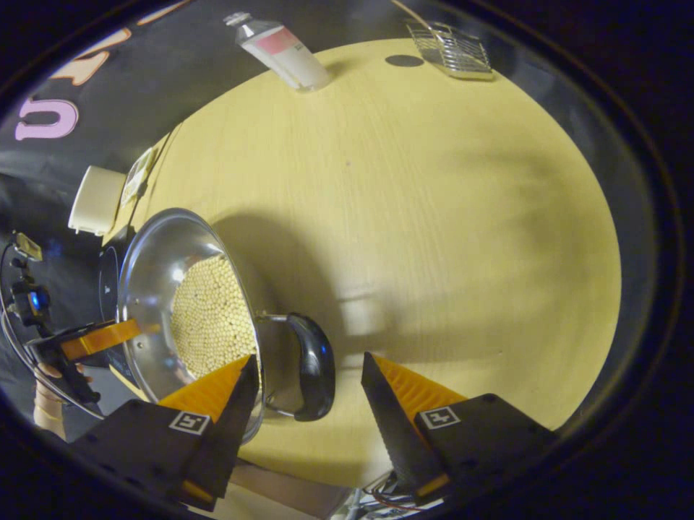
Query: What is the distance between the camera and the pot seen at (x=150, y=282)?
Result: Roughly 0.237 meters
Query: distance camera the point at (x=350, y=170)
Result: Roughly 0.206 meters
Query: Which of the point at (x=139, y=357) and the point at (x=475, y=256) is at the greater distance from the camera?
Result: The point at (x=139, y=357)
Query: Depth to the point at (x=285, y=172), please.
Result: Roughly 0.230 meters
